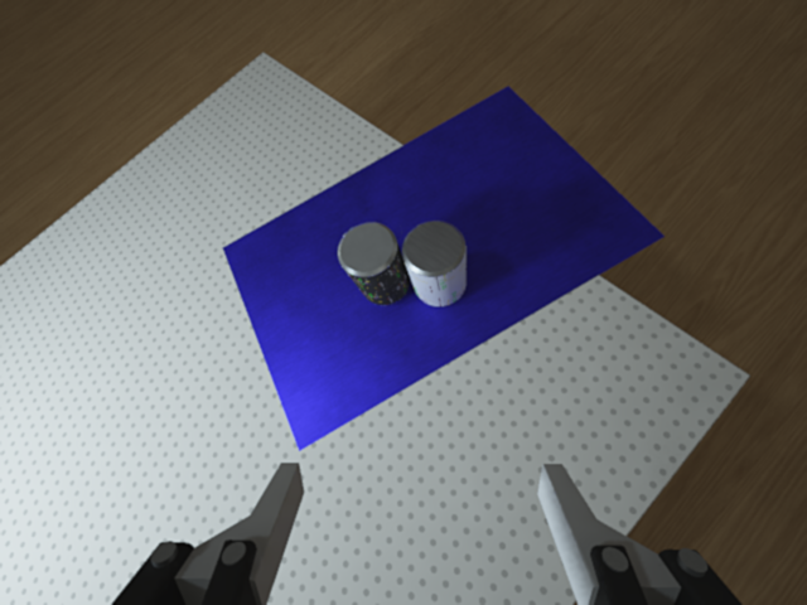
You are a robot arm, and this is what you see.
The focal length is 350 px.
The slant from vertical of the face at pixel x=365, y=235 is 90 deg.
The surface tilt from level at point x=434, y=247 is 0 deg.
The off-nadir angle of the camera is 22 deg.
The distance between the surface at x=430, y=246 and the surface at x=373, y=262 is 69 millimeters.
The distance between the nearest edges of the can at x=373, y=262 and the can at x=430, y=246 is 6 millimeters.
